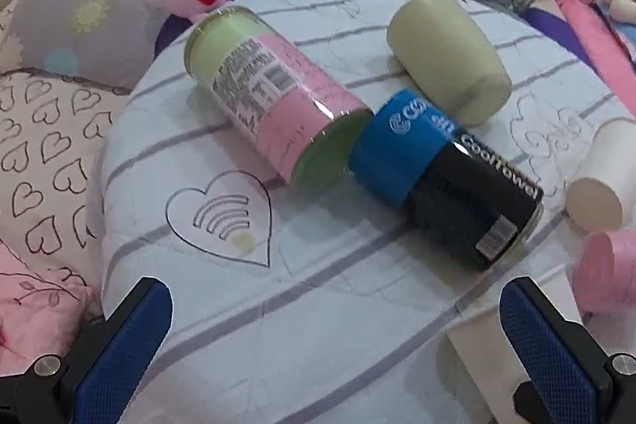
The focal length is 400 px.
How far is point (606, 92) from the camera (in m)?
0.41
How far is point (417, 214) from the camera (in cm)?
22.5
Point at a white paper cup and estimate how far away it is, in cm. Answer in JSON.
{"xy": [618, 168], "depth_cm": 23.8}
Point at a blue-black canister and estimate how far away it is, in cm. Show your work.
Location: (411, 157)
Endpoints: (414, 222), (478, 139)
Size in the image = sqrt((478 - 414)**2 + (222 - 139)**2) = 105 px
True size ~ 6.1 cm
Distance = focal length * true size / size in the image = 400 * 6.1 / 105 = 23.2 cm
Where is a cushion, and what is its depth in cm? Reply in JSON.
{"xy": [93, 29], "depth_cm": 81.6}
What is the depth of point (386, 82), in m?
0.34
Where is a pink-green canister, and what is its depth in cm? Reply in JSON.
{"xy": [304, 122], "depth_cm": 20.8}
